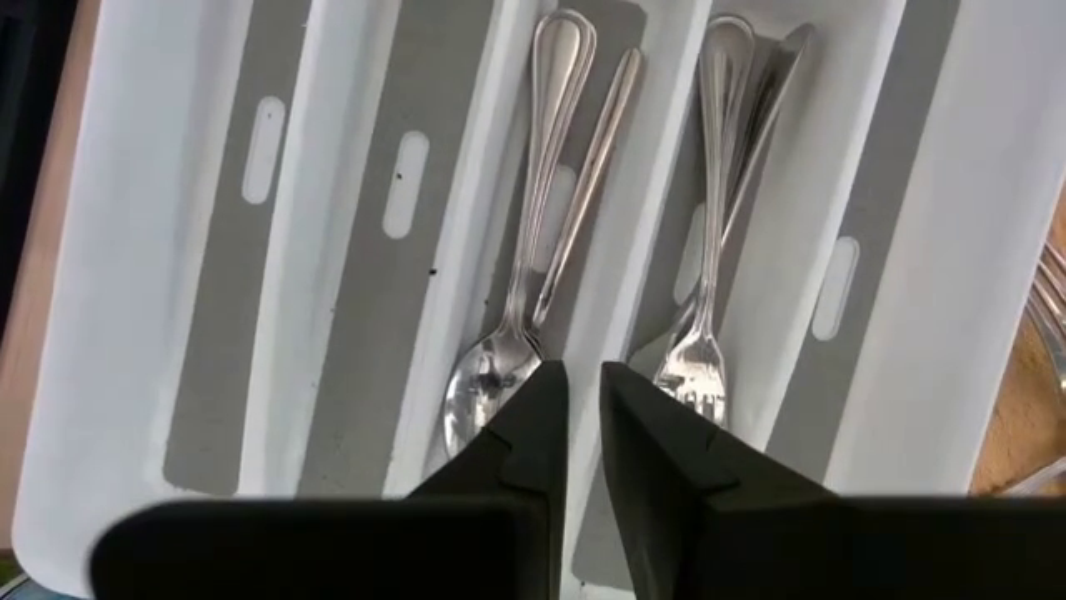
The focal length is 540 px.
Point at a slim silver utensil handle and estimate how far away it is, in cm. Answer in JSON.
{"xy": [593, 169], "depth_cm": 20.9}
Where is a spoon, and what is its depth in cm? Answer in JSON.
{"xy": [497, 365], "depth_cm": 20.0}
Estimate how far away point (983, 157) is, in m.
0.194
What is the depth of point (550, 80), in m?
0.205
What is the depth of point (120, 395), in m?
0.201
